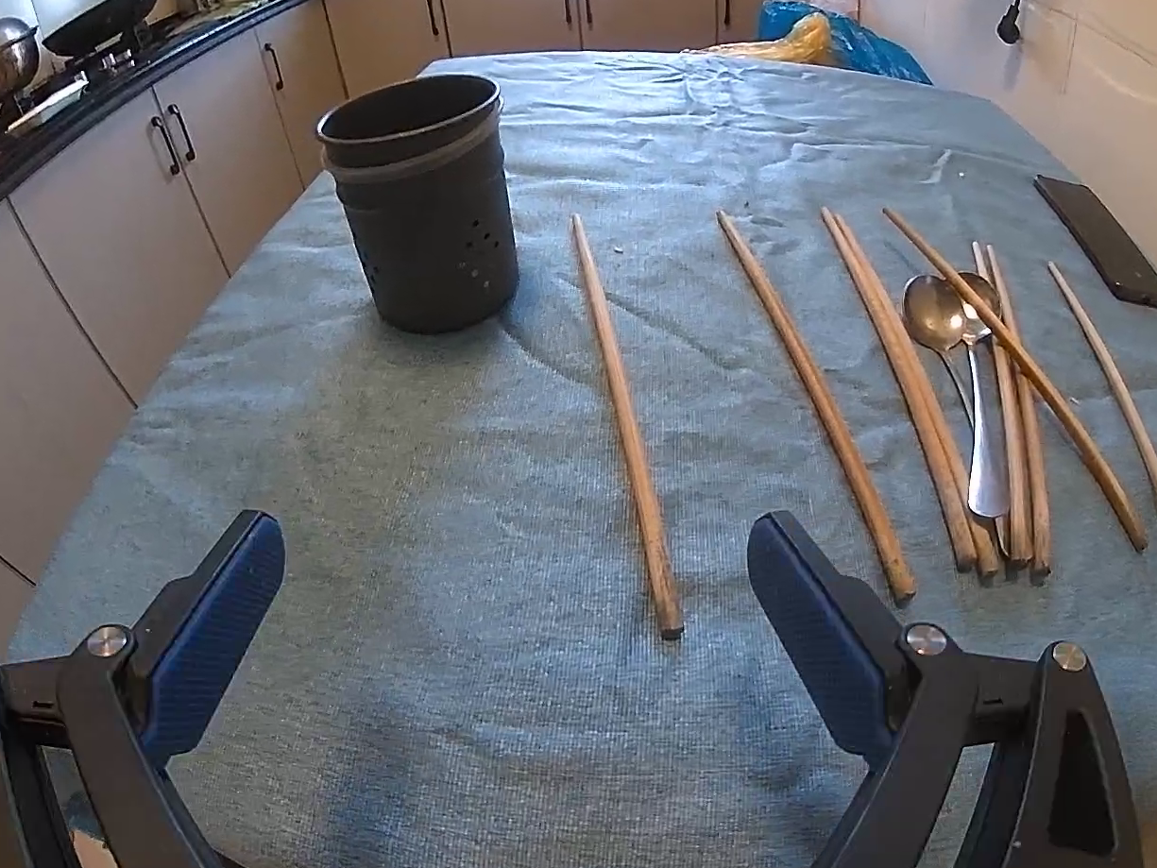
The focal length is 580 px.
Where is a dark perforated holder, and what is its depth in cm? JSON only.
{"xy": [429, 211], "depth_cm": 22.8}
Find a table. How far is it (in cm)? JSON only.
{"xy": [429, 711], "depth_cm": 14.6}
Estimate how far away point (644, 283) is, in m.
0.285
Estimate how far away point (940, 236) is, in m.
0.297
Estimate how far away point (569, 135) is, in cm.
42.4
